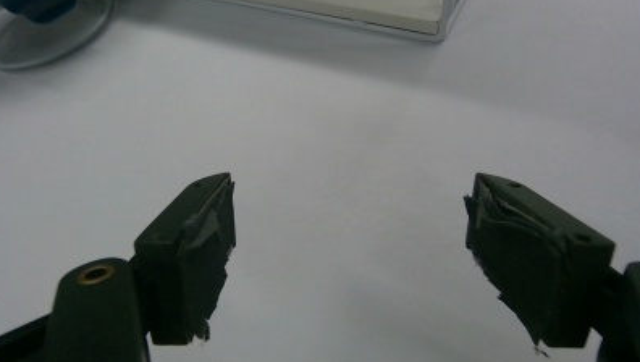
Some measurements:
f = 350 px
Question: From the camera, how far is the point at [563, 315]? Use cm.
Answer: 6.9

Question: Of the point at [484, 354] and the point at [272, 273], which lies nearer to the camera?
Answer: point at [484, 354]

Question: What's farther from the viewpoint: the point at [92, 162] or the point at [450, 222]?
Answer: point at [92, 162]

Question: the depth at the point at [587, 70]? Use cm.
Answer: 20.2

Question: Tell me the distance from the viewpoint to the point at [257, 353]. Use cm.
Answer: 15.0

